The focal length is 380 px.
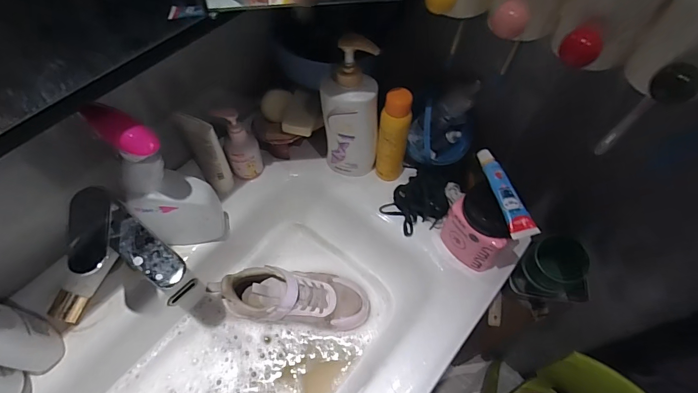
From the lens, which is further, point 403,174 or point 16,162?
point 403,174

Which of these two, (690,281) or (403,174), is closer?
(403,174)

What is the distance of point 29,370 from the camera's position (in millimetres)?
471

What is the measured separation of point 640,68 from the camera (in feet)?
1.207

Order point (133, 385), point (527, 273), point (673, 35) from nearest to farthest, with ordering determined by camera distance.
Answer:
point (673, 35) < point (133, 385) < point (527, 273)

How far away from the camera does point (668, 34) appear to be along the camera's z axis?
338 millimetres

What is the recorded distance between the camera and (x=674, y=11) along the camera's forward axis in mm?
327

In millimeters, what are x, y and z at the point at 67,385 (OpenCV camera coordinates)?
(-383, 256, 502)

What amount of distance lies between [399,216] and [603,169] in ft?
1.055

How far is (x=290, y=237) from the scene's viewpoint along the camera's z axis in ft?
2.278

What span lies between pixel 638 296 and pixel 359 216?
695mm

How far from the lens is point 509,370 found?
126.4 centimetres

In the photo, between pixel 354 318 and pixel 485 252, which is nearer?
pixel 485 252

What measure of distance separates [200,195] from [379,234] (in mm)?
313

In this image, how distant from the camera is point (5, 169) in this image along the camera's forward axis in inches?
18.62

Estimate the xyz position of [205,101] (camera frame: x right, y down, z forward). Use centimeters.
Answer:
(-23.8, -15.7, 62.0)

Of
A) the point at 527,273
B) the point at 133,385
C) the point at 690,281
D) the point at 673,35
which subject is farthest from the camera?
the point at 690,281

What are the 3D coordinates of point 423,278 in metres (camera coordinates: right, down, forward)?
(0.113, 0.125, 0.585)

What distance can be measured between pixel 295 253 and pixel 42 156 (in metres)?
0.404

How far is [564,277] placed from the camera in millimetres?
675

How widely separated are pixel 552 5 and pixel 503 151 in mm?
299

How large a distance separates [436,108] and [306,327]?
0.419 metres

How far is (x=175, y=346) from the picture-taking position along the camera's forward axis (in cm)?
59.3
